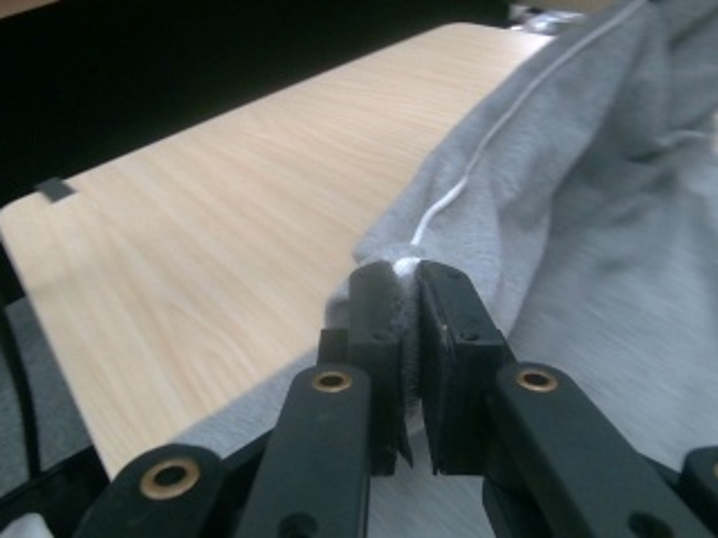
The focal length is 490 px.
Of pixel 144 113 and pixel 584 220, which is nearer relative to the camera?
pixel 584 220

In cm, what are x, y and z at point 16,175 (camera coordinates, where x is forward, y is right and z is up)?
(95.9, -67.8, 18.5)

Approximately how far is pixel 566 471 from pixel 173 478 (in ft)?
0.151

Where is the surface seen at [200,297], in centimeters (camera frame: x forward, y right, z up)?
(29.6, -9.6, -1.7)

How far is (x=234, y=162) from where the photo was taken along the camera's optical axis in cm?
41.8

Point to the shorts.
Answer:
[559, 202]

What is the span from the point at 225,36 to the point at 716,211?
0.994 metres

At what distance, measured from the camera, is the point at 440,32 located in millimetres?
603

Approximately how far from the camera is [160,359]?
263mm

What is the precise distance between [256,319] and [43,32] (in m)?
0.917

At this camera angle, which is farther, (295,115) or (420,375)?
(295,115)

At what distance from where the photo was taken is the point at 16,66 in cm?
88.1

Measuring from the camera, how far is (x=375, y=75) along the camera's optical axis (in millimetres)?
523

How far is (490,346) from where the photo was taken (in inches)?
2.99

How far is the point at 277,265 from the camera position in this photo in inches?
12.17

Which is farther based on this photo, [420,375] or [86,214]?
[86,214]

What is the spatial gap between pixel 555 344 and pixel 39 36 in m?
1.039

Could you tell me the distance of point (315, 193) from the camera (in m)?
0.365
